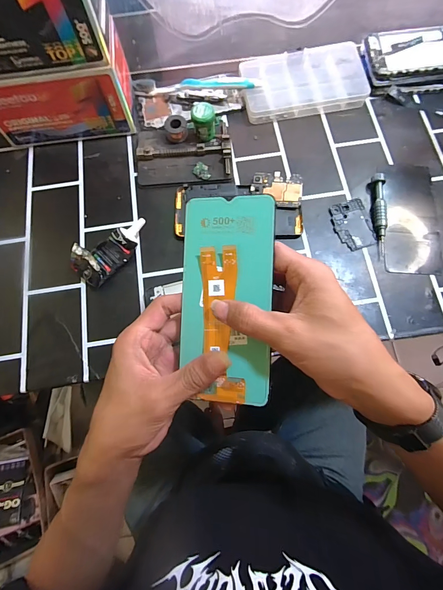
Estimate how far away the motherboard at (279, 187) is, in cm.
41.5
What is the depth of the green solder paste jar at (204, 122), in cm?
42.8
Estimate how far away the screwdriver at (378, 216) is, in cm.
40.2
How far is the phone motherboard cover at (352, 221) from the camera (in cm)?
40.5
